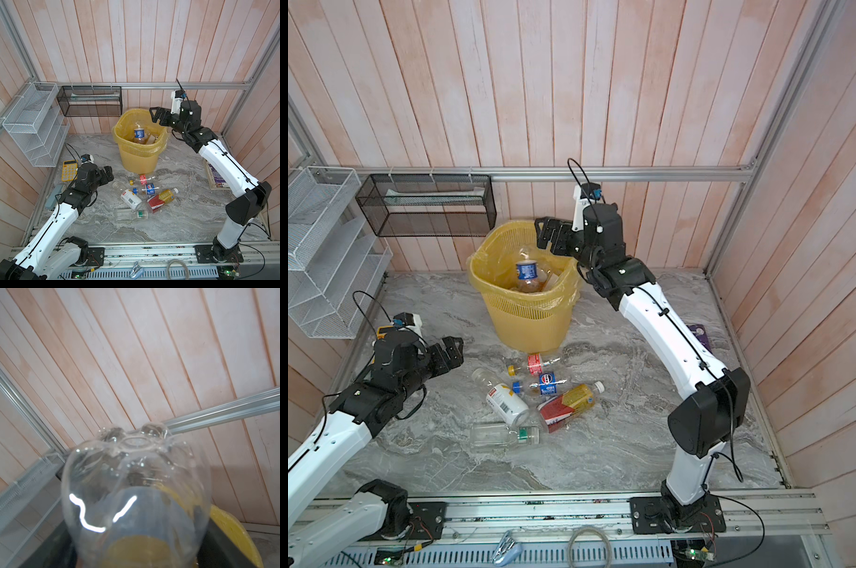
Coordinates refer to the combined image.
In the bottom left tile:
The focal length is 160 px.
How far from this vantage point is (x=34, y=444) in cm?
65.8

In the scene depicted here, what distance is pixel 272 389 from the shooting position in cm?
28.5

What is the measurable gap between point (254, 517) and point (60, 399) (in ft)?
2.390

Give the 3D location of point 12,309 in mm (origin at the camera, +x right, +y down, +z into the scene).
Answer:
(-368, -322, 438)

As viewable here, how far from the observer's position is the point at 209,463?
0.460 metres

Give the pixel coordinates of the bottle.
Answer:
(136, 494)

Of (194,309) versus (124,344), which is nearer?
(194,309)

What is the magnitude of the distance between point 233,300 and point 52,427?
704 mm

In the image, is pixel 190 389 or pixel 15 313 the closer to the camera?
pixel 190 389

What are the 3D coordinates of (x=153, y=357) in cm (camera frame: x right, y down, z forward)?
(3.0, -15.6, 36.5)

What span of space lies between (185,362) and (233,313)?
10.8 centimetres

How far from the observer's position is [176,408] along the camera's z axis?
0.411 metres

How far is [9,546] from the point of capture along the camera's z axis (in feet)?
1.734

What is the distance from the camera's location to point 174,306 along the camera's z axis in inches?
11.74

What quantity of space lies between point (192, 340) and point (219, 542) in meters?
0.335

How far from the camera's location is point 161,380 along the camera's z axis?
388 mm

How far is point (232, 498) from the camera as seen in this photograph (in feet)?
1.604

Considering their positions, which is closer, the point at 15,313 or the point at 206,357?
the point at 206,357
